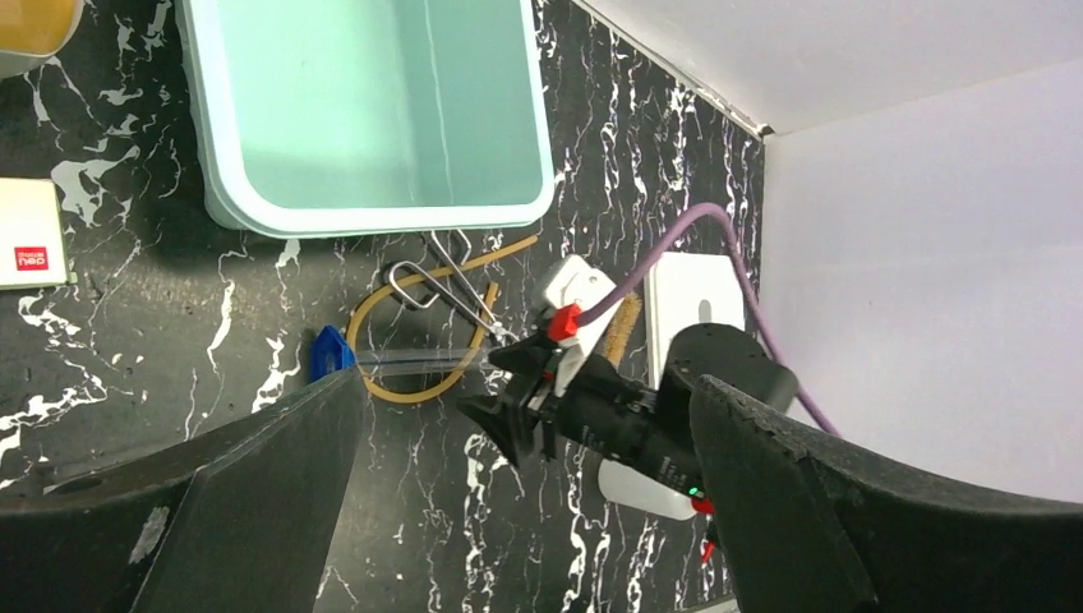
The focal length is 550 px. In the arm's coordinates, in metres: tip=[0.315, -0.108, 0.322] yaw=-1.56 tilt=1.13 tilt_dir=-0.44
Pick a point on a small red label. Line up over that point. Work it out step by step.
Small red label: at (32, 256)
Where the gripper would land: (225, 362)
Error right in the picture ≈ -0.101 m
Error up in the picture ≈ 0.058 m
Picture right, in the arm's axes = (cos(yaw), sin(yaw)) = (cos(-1.56), sin(-1.56)) = (0.011, -1.000)
Picture up, in the arm's axes = (-sin(yaw), cos(yaw)) = (1.000, 0.011)
Move = error right · picture right + error up · picture up = -0.101 · (0.011, -1.000) + 0.058 · (1.000, 0.011) = (0.057, 0.102) m
Goal = tip + move = (0.315, -0.108) + (0.057, 0.102) = (0.372, -0.006) m
Length of the move = √(0.057² + 0.102²) = 0.117 m
Lined up to begin with (within 0.02 m)? 0.117 ≥ 0.02, so no
